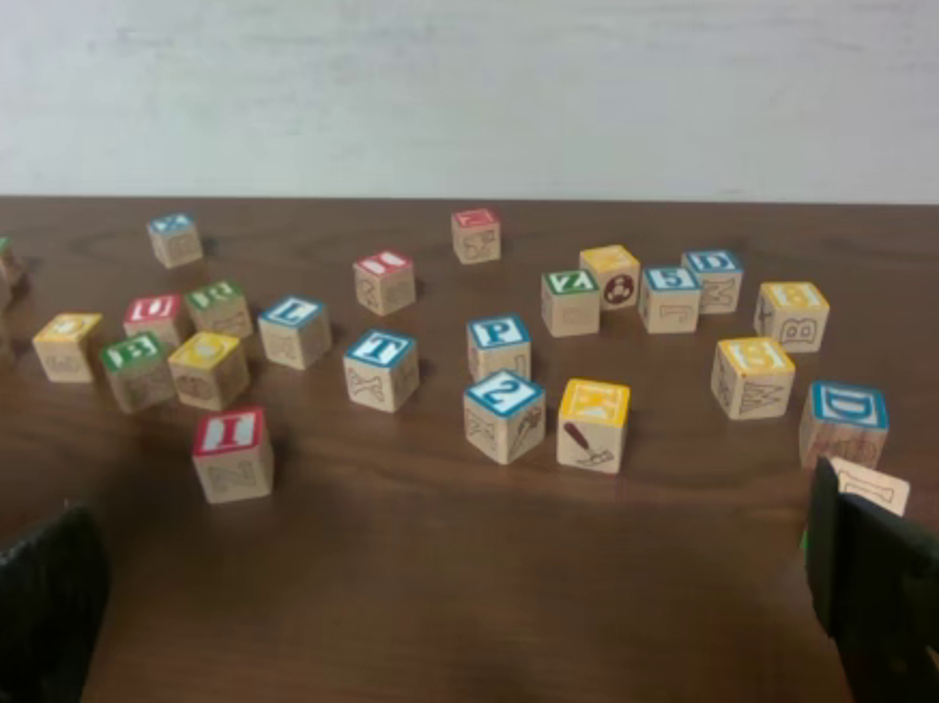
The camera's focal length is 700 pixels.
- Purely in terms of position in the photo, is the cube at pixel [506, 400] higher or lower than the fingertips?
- Higher
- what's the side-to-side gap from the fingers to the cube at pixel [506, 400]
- Right by 2.4 cm
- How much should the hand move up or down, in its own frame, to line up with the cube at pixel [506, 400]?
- Down by 10.5 cm
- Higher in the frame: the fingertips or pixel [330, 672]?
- The fingertips
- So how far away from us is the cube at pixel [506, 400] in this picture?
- About 33.3 cm
